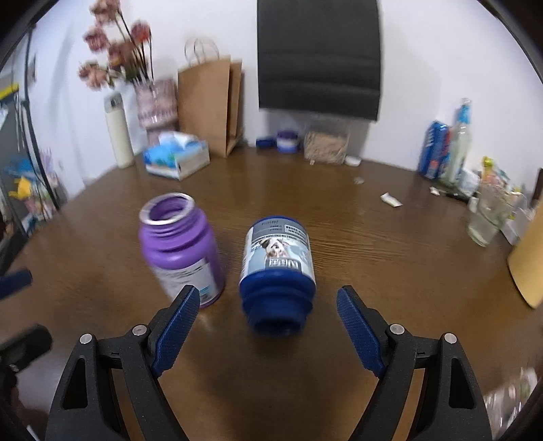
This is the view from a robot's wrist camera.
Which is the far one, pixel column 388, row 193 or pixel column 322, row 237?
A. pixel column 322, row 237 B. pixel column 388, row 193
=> B.
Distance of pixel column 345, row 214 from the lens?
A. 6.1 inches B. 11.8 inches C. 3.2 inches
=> B.
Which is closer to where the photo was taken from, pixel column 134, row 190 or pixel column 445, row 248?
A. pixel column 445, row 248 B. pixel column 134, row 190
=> A.
